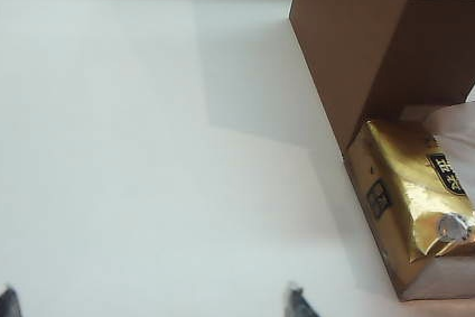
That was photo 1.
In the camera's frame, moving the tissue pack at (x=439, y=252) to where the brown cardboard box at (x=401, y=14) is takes 2 centimetres to the left, 17 centimetres up and 3 centimetres forward.
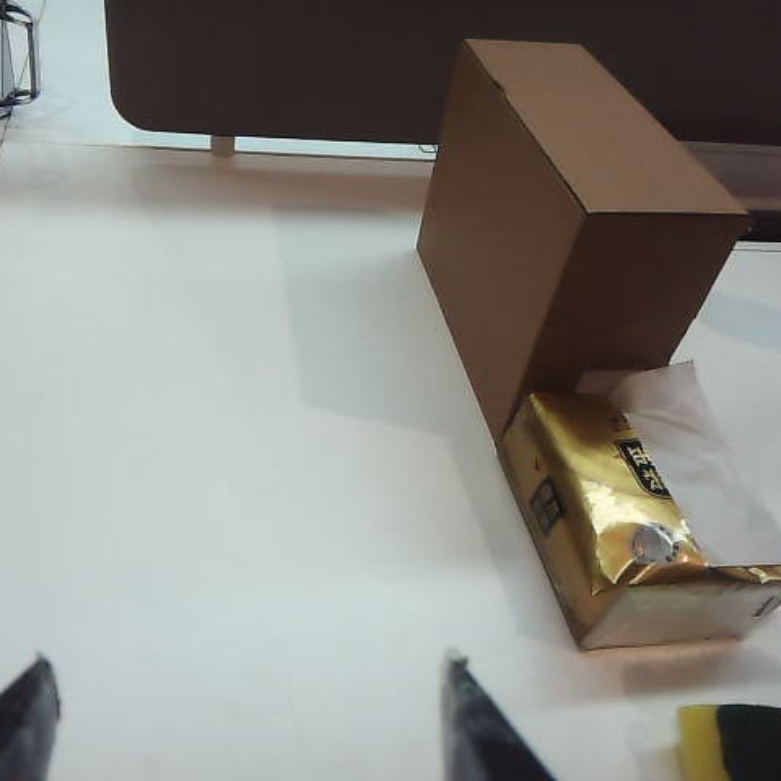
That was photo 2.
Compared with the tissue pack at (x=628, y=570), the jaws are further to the left in the image.
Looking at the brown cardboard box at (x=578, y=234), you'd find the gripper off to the left in this shot.
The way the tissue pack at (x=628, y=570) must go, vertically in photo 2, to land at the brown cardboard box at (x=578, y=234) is up.
